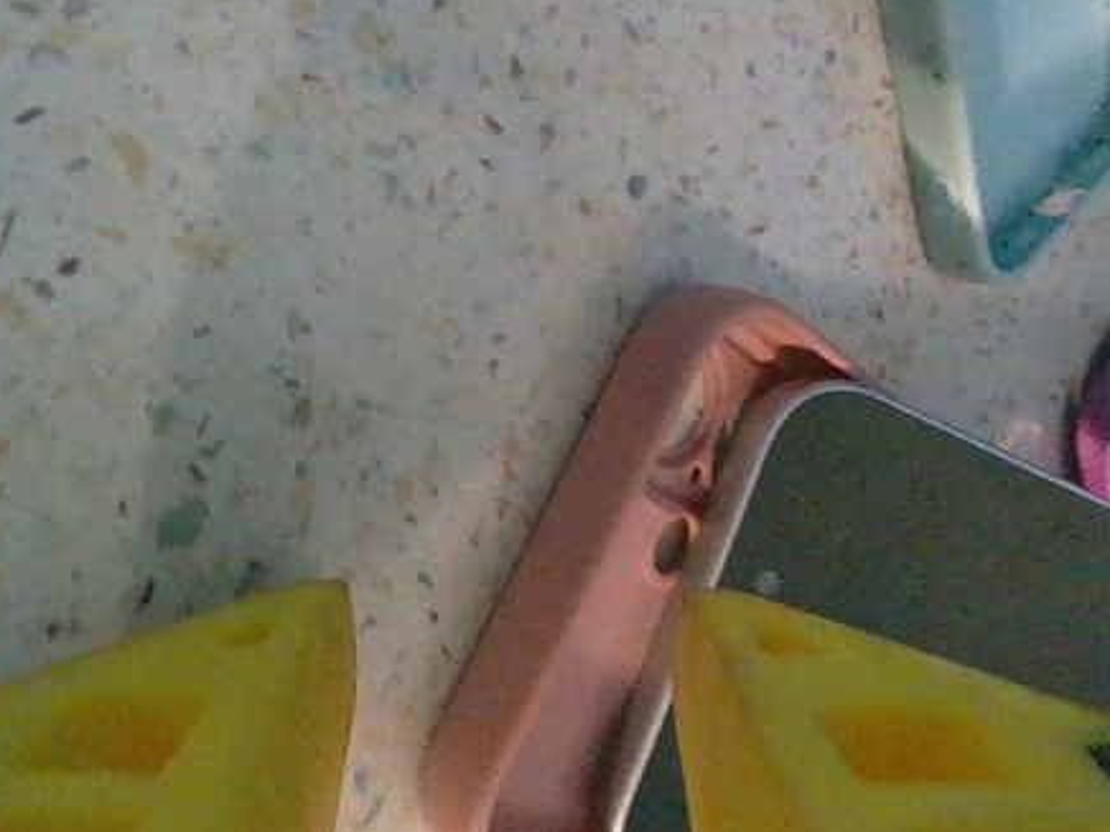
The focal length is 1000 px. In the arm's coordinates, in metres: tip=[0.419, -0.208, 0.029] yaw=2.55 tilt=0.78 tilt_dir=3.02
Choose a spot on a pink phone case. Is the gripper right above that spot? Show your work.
Pink phone case: pixel (525, 741)
Spot straight below the gripper: (416, 582)
Gap right in the image ≈ 0.008 m
Gap up in the image ≈ -0.019 m
Image right, in the arm's axes = (cos(yaw), sin(yaw)) = (cos(2.55), sin(2.55)) = (-0.830, 0.558)
Image up, in the arm's axes = (-sin(yaw), cos(yaw)) = (-0.558, -0.830)
Move = gap right × image right + gap up × image up = 0.008 × (-0.830, 0.558) + (-0.019) × (-0.558, -0.830) = (0.004, 0.020) m
Goal = tip + move = (0.419, -0.208) + (0.004, 0.020) = (0.423, -0.188) m
Distance to move = √(0.004² + 0.020²) = 0.02040 m
Lined up (within 0.02 m)? 0.02040 ≥ 0.02, so no
